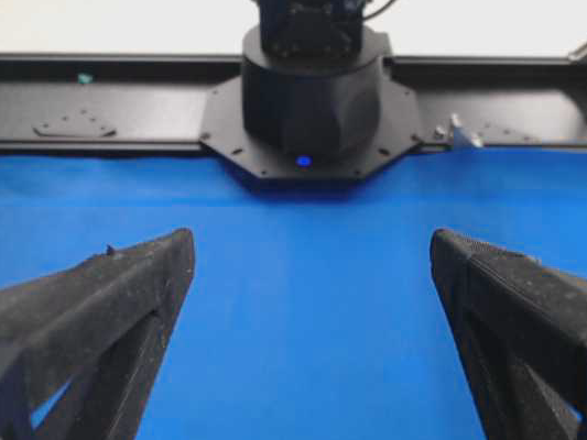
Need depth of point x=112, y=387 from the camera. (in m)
0.133
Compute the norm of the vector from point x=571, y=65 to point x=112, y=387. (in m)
0.727
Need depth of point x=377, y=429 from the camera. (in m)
0.423
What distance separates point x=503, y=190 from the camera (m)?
0.596
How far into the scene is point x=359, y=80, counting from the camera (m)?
0.582
